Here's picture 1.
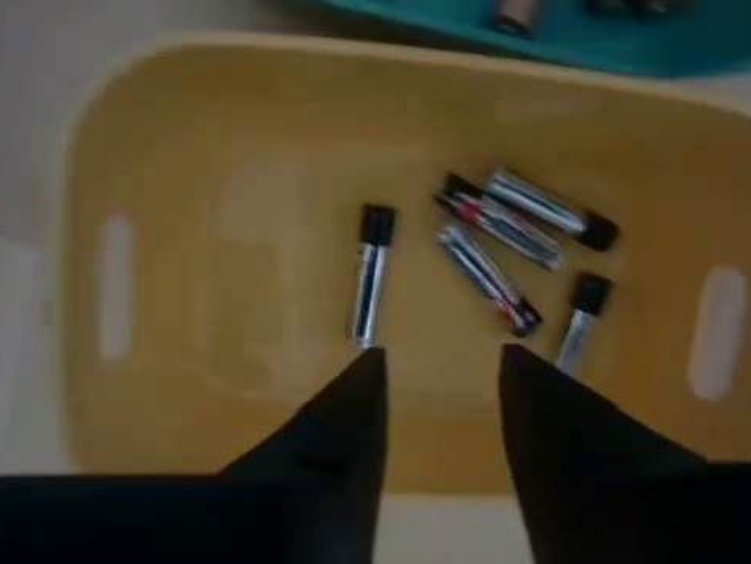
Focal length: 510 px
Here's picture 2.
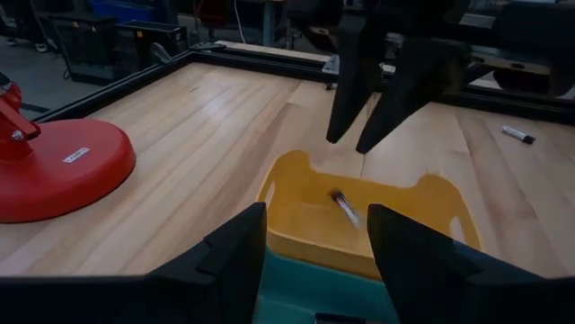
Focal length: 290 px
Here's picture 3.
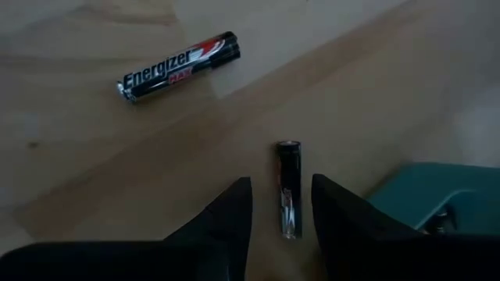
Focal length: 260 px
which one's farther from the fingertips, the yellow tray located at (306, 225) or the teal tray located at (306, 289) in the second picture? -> yellow tray
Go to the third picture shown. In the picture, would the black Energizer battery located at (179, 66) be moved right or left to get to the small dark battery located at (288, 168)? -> right
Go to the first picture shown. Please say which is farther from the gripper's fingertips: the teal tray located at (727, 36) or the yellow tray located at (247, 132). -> teal tray
